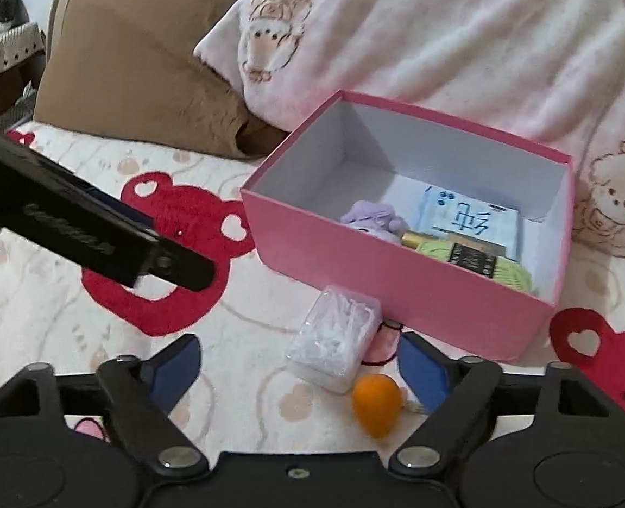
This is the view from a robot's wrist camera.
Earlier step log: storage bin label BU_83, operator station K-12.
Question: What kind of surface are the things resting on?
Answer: They are on a soft, light-coloured fabric cover printed with red bears.

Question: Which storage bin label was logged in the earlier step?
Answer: The storage bin label logged was BU_83.

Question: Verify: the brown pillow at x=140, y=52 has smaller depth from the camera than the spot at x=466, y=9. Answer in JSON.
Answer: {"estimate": false}

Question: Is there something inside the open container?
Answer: Yes, several things.

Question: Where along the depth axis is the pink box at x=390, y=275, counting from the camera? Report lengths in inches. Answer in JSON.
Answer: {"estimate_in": 13.0}

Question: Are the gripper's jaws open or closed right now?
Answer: The gripper is open, with a wide gap between its two jaws.

